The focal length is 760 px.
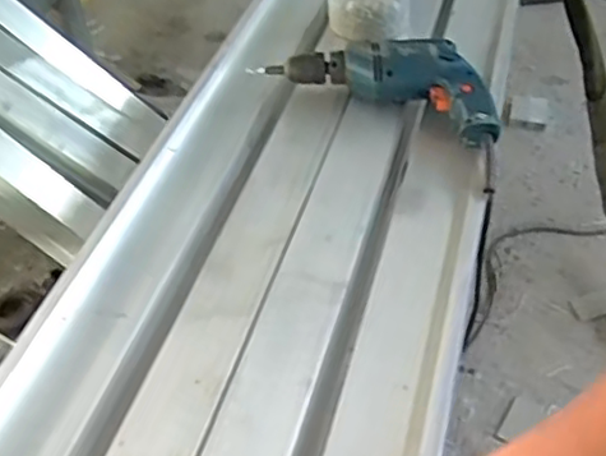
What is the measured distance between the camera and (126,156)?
4.489ft

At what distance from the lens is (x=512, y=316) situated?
1.343m

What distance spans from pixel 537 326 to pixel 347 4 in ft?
2.257

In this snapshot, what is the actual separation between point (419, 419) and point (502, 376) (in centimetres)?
66.4

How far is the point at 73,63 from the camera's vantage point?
1424 mm

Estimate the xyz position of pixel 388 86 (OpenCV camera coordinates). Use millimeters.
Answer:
(101, -168, 890)

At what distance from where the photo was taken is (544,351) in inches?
51.19

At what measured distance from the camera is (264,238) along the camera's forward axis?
0.793m

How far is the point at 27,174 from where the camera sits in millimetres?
1271

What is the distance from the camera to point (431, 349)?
0.699m

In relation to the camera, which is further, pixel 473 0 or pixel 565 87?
pixel 565 87

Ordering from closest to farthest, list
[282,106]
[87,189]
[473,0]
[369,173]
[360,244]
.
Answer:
[360,244] → [369,173] → [282,106] → [473,0] → [87,189]

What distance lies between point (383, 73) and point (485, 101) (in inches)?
5.36

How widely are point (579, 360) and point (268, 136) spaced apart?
0.712 meters

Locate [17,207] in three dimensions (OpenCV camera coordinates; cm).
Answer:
(-45.9, -3.5, 127.0)

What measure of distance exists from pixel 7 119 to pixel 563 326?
39.92 inches

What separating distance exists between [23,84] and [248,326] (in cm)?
81.2

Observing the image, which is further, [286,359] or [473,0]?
[473,0]

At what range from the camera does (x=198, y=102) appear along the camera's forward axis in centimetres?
92.9

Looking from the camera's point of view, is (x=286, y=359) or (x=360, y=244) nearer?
(x=286, y=359)

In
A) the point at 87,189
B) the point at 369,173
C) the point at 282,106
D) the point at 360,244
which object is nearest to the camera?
the point at 360,244

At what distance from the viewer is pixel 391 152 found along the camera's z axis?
2.833 feet

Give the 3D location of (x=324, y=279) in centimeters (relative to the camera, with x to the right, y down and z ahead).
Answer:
(2.1, 4.9, 74.1)
